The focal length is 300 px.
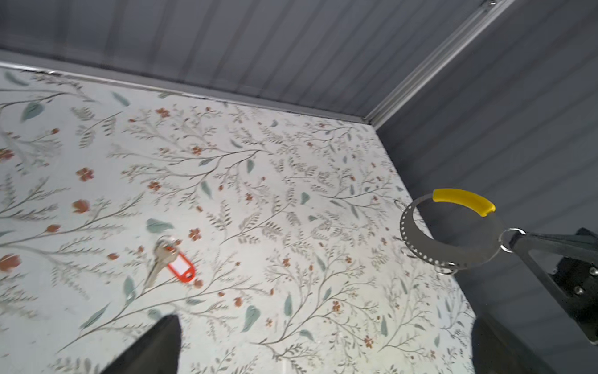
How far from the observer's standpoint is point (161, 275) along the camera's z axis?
1.235 ft

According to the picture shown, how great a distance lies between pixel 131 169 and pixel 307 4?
37.5cm

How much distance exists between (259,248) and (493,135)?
620mm

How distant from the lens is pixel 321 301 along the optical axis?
0.48 m

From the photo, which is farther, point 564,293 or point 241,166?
point 241,166

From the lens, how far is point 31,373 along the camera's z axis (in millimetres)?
286

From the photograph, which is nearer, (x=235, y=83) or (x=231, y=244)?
(x=231, y=244)

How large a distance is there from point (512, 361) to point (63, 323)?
0.37 metres

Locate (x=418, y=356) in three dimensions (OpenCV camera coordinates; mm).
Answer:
(215, 280, 544)

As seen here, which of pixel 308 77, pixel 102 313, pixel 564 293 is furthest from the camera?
pixel 308 77

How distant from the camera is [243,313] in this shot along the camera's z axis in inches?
16.11

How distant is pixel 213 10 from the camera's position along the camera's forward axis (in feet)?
1.52

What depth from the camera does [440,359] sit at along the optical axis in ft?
1.88

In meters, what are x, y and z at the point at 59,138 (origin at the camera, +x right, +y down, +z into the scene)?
(-0.286, -0.057, 0.384)

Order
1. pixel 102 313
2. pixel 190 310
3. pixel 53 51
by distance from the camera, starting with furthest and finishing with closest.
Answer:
pixel 53 51
pixel 190 310
pixel 102 313

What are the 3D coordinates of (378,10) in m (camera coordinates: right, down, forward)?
(0.164, -0.338, 0.576)

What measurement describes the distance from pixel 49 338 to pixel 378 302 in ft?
1.49

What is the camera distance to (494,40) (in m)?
0.68

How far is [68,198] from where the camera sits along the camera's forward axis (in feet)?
1.18

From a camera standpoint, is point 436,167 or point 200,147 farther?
point 436,167

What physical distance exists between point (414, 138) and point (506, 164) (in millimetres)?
251

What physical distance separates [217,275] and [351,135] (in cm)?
51.6

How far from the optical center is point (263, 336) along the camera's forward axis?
1.344 ft
